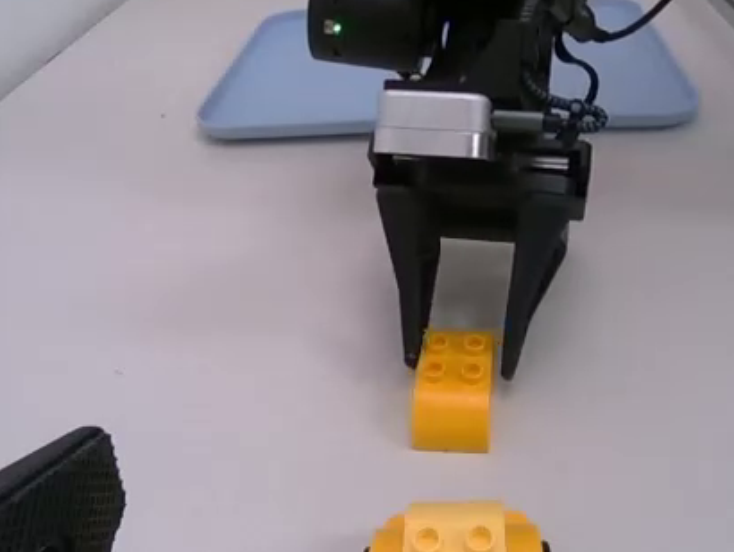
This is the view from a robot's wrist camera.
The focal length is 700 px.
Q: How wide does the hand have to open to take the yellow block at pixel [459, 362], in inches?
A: Something like 1.3 inches.
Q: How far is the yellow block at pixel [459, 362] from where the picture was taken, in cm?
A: Looks like 29.9 centimetres.
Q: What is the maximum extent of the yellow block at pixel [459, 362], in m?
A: I'd put the yellow block at pixel [459, 362] at 0.051 metres.
